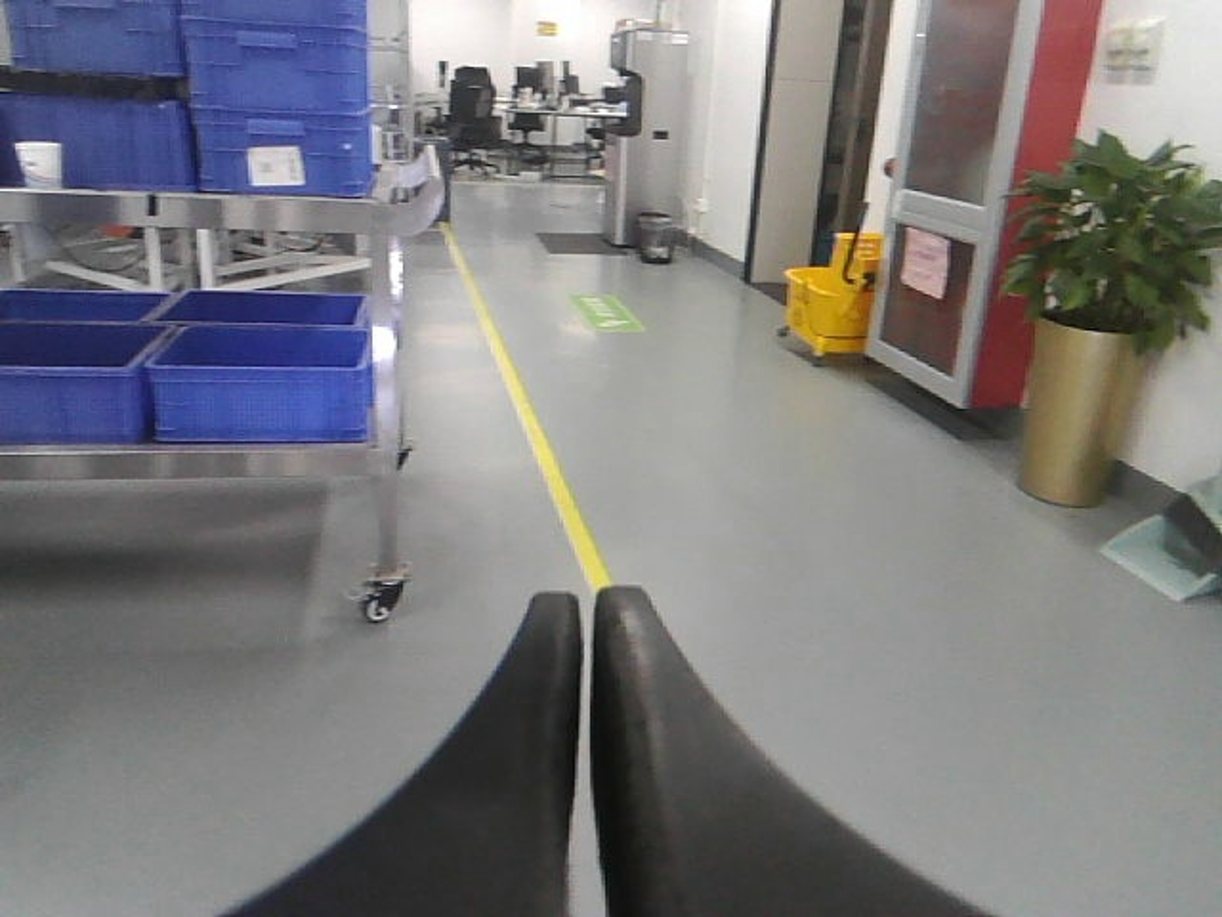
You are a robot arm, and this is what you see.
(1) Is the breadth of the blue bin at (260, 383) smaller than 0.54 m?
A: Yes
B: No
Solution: A
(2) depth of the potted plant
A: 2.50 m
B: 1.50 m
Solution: A
